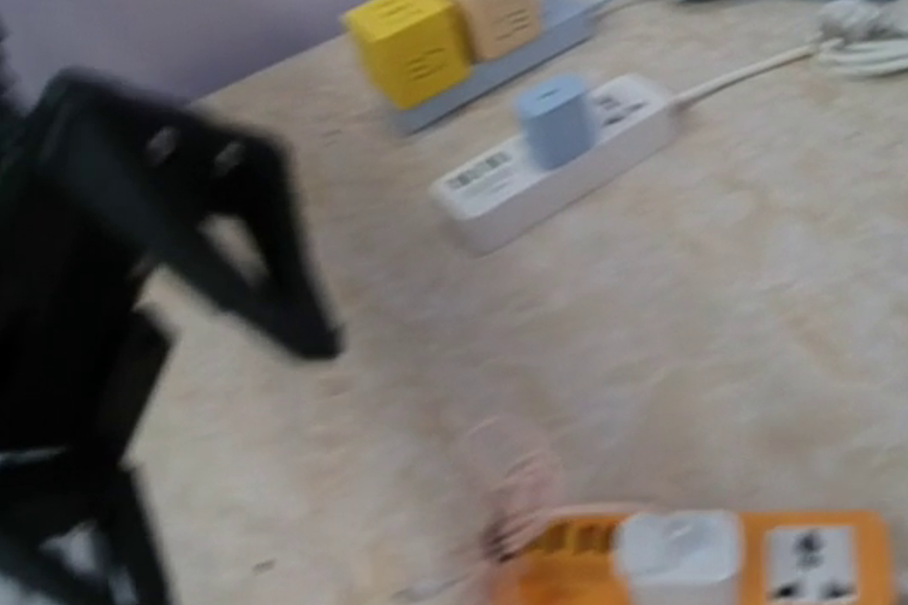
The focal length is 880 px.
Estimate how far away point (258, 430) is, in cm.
48.0
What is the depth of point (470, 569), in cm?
39.5
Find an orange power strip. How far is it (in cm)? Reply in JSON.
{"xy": [568, 598], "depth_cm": 34.4}
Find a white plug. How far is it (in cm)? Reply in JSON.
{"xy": [678, 561], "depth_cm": 30.0}
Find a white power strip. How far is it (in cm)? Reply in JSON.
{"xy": [496, 196], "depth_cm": 51.7}
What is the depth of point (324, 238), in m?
0.58
